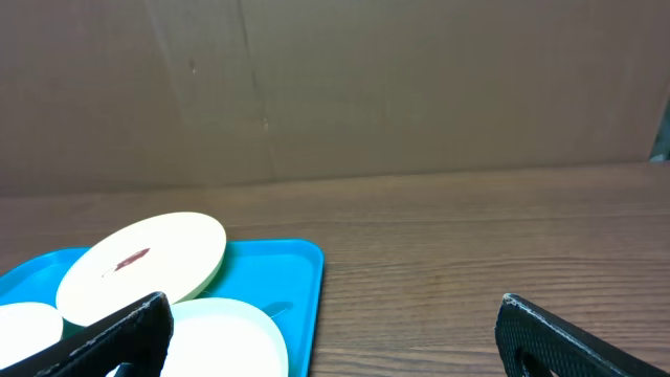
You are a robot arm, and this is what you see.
**What is the distance that the fingertips are from the yellow-green plate at 143,266? A rough figure will do.**
around 16 inches

